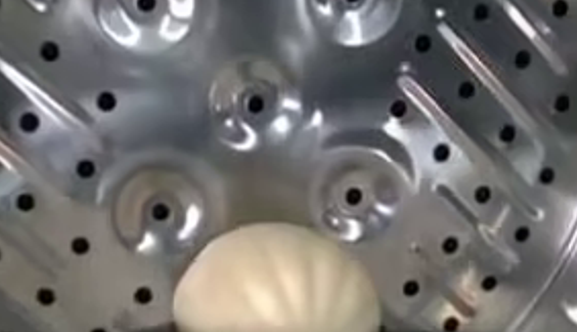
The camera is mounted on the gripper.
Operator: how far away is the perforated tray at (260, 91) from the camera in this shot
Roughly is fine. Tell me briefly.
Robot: The perforated tray at (260, 91) has a depth from the camera of 0.24 m.
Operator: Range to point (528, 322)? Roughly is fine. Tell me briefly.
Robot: Looking through the camera, point (528, 322) is about 0.27 m away.
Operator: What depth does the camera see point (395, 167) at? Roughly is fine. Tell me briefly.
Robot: The z-distance from the camera to point (395, 167) is 0.25 m.
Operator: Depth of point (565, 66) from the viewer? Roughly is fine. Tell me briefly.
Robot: Measured from the camera, point (565, 66) is 0.26 m away.
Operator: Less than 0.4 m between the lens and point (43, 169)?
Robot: Yes
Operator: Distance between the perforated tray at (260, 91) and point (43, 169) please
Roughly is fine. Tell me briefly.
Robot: The actual distance between the perforated tray at (260, 91) and point (43, 169) is close to 0.08 m.
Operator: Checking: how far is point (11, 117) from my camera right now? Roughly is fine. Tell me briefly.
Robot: In this image, the depth of point (11, 117) is roughly 0.22 m.
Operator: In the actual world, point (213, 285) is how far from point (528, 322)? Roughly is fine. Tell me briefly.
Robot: The straight-line distance between point (213, 285) and point (528, 322) is 0.13 m.
